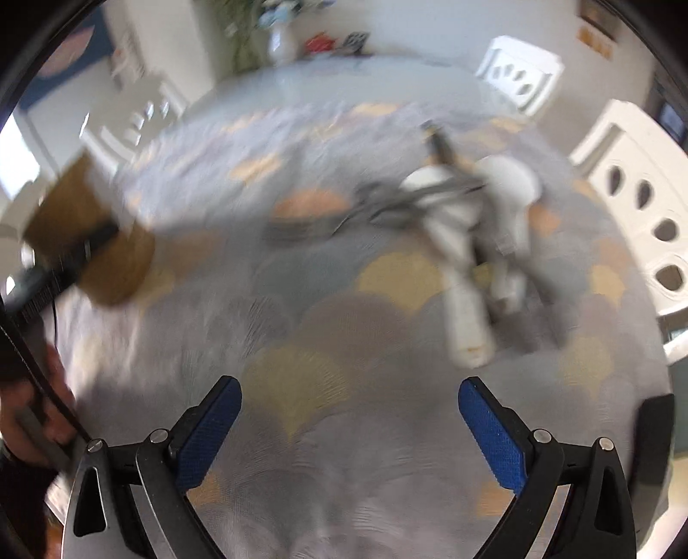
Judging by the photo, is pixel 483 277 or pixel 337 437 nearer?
pixel 337 437

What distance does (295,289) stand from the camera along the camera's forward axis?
0.525ft

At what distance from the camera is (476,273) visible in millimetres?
151

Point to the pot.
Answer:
(61, 208)

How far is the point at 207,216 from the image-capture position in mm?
200

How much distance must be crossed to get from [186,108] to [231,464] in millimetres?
766

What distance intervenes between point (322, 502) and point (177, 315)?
148 mm

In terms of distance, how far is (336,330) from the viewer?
14.6 cm

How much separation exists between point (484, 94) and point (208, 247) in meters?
0.575

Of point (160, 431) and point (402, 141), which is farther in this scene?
point (402, 141)

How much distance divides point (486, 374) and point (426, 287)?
0.063m

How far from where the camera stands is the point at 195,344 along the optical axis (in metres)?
0.147

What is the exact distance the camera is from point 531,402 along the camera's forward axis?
116 millimetres

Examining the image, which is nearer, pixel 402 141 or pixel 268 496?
pixel 268 496

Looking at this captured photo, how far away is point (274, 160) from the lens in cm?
22.9

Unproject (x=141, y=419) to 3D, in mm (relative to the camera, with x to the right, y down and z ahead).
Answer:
(-136, 78, 125)

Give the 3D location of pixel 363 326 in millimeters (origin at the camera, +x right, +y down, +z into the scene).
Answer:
(10, 13, 146)

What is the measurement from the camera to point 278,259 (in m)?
0.171
